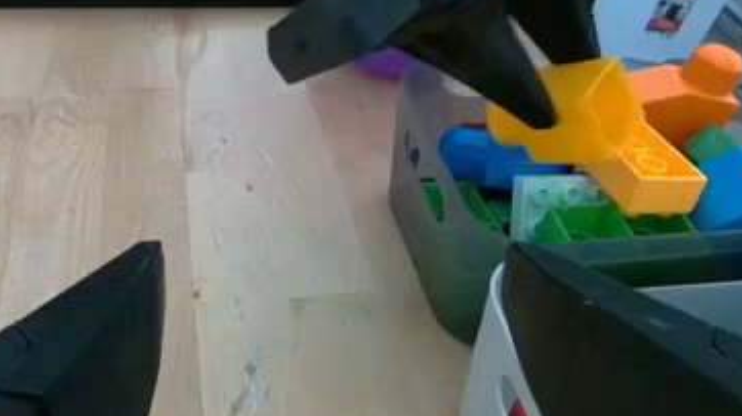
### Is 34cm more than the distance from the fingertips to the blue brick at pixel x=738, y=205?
Yes.

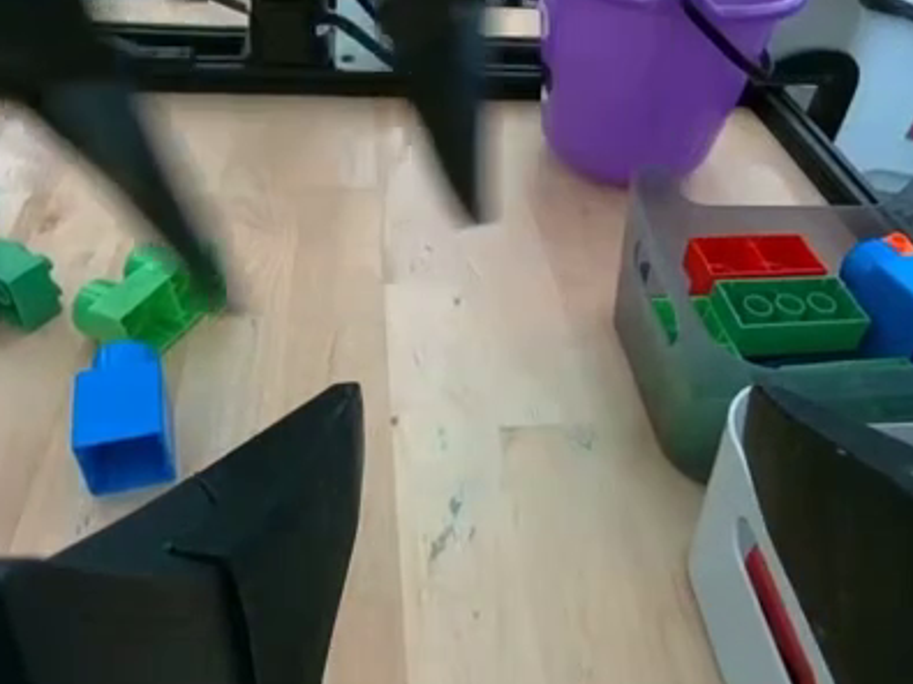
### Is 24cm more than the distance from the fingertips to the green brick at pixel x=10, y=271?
No.

